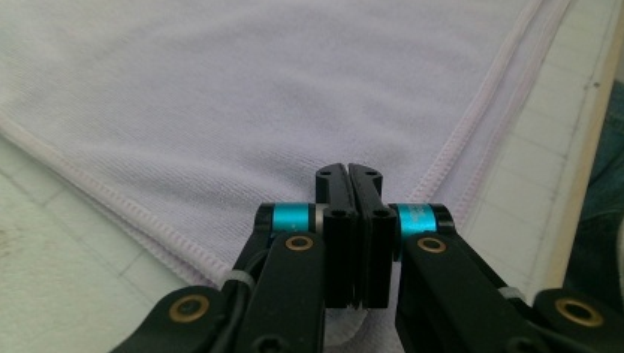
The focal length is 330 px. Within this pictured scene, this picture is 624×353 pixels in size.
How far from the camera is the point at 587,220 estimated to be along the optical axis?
0.216m

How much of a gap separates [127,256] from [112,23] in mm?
149

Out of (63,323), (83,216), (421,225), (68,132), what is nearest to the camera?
(421,225)

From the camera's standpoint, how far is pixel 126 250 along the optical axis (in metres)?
0.118

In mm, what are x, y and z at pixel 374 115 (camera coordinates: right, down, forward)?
(29, -28, 151)

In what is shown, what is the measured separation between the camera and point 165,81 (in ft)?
0.538

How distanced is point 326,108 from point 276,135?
0.028m

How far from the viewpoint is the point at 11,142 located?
0.144 meters

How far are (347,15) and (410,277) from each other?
0.172 metres

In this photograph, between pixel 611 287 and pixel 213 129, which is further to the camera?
pixel 611 287

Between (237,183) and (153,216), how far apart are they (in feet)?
0.111

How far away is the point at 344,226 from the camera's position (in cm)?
7.9

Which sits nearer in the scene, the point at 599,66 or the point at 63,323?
the point at 63,323

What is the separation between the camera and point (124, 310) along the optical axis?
0.107 m

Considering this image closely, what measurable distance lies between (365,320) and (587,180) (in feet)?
0.378

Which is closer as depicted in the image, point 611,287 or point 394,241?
point 394,241

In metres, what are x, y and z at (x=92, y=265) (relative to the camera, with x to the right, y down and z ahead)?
(-0.078, 0.032, 0.115)

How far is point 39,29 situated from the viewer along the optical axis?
18.7 centimetres

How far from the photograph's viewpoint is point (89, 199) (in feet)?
0.422

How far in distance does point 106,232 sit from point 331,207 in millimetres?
91

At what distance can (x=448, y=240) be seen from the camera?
71mm

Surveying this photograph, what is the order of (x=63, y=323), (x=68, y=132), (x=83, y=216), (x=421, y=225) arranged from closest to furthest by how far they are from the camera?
(x=421, y=225), (x=63, y=323), (x=83, y=216), (x=68, y=132)

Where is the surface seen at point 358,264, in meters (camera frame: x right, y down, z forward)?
(0.012, 0.022, 0.082)
